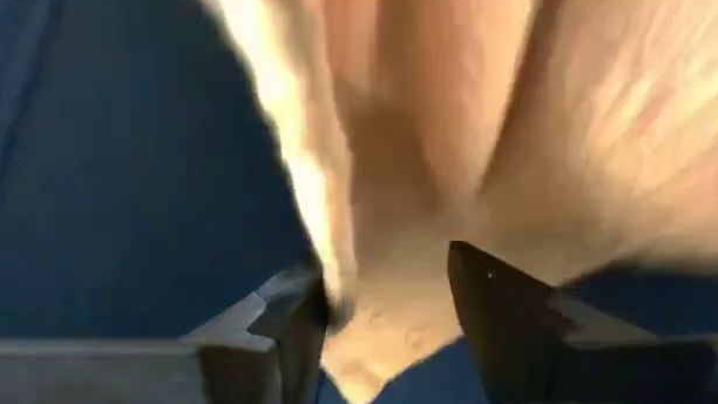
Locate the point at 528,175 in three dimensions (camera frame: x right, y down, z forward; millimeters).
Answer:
(54, -8, 121)

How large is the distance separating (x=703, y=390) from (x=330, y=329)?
0.235 feet

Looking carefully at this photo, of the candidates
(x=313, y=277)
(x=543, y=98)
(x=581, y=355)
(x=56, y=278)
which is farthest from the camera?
(x=56, y=278)

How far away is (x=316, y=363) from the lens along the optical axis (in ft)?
0.29

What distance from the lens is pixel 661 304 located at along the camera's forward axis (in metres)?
0.12

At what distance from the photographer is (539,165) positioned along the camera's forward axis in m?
0.12

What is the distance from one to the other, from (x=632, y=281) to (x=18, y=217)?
245 mm

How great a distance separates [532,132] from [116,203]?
167 millimetres

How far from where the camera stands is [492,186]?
124 millimetres

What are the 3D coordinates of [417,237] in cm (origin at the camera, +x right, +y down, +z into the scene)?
(2.0, 1.2, 12.9)

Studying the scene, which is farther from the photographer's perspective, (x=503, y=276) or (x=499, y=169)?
(x=499, y=169)

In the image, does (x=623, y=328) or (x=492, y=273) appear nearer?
(x=623, y=328)

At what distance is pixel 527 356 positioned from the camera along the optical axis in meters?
0.07

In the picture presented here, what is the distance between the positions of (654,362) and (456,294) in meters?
0.06

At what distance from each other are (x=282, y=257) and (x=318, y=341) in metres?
0.07

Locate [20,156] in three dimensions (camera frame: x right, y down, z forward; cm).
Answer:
(-15.1, -2.0, 16.6)

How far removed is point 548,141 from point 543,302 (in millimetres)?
66

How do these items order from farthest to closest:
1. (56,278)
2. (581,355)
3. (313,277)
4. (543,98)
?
1. (56,278)
2. (543,98)
3. (313,277)
4. (581,355)

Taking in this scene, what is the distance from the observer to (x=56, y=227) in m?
0.17

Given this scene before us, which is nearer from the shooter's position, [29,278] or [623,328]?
[623,328]

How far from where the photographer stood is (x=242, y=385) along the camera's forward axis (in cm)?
4.3

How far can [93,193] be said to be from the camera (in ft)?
0.54

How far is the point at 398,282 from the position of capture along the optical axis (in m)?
0.13
